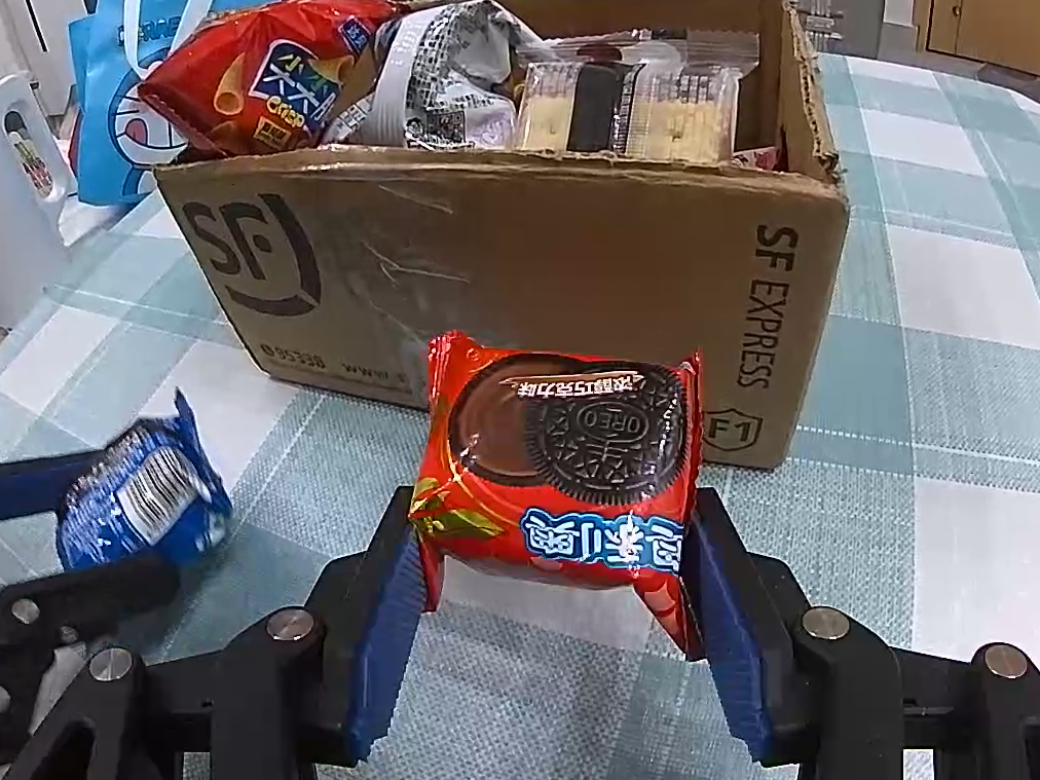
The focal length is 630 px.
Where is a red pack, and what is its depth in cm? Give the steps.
Position in the image: (557, 466)
Endpoints: (417, 479), (692, 506)
Span in pixels = sqrt((692 - 417)**2 + (506 - 479)**2) = 276 px
True span ~ 4.8 cm
Distance = focal length * true span / span in pixels = 630 * 4.8 / 276 = 11.0 cm
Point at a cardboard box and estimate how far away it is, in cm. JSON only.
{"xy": [334, 257], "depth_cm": 18.7}
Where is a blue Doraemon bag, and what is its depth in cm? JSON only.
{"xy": [146, 11], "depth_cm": 49.9}
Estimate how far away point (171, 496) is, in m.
0.165
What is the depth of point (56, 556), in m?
0.199
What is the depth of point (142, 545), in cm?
15.7
